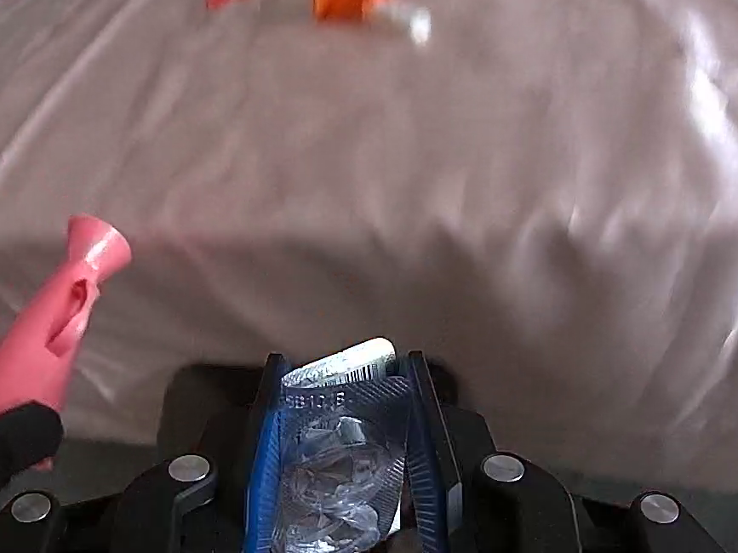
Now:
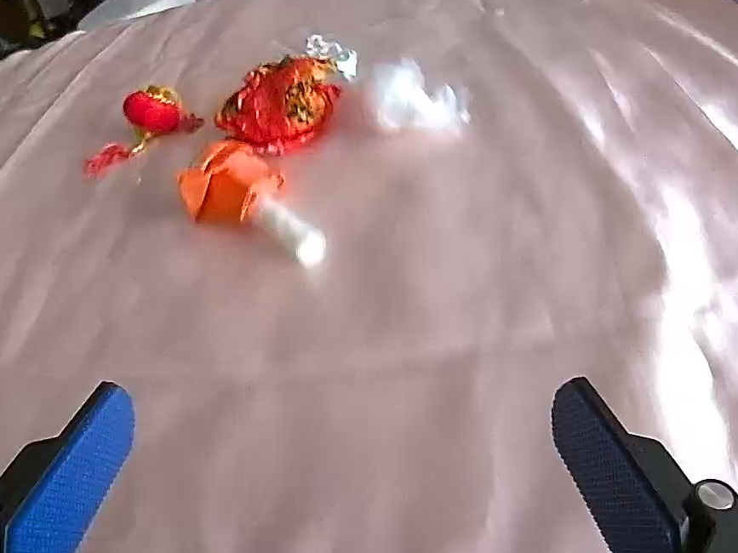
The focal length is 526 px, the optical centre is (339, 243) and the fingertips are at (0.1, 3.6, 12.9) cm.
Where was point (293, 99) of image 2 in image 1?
out of view
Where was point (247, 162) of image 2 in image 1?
out of view
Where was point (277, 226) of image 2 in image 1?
[390, 16]
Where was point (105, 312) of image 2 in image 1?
[245, 80]
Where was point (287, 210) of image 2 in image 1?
[397, 8]
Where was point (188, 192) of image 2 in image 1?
out of view
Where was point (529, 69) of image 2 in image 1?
out of view
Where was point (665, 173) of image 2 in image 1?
[684, 3]
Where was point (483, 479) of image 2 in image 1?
[572, 147]
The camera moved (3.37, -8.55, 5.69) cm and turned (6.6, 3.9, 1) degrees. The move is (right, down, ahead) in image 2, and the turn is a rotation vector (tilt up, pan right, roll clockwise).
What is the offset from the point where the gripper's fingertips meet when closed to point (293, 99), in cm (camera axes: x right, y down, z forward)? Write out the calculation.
In image 1: out of view, so can't triangulate
Depth by eye ≈ 26.0 cm
Right of the camera ≈ -2.4 cm
Down from the camera ≈ -7.3 cm
Offset = (right, down, depth) − fingertips = (-2.4, -7.3, 26.0) − (0.1, 3.6, 12.9) = (-2.5, -10.9, 13.1) cm
Is that point where the fingertips would close? no
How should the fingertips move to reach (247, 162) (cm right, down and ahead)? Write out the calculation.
In image 1: out of view, so can't triangulate
Depth by eye ≈ 23.4 cm
Right of the camera = (x − centre x) × depth / focal length = (247 − 339) × 23.4 / 526 = -4.1 cm
Down from the camera = (y − centre y) × depth / focal length = (162 − 243) × 23.4 / 526 = -3.6 cm
Offset = (right, down, depth) − fingertips = (-4.1, -3.6, 23.4) − (0.1, 3.6, 12.9) = (-4.2, -7.2, 10.5) cm
Is that point where the fingertips would close? no
